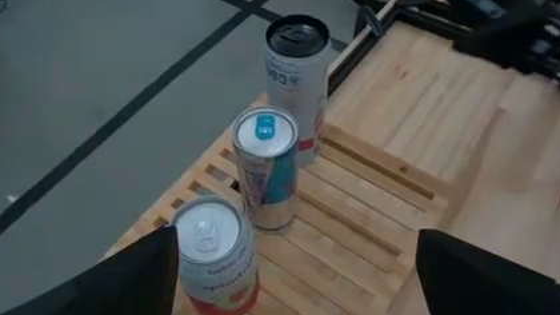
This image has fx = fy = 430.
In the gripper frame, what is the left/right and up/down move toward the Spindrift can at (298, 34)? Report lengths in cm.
Right 1.3 centimeters and up 4.5 centimeters
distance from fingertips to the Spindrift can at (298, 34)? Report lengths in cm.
29.0 centimeters
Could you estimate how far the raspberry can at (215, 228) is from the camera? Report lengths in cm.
30.5 centimeters
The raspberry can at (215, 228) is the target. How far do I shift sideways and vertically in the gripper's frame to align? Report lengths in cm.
Left 4.9 centimeters and down 8.3 centimeters
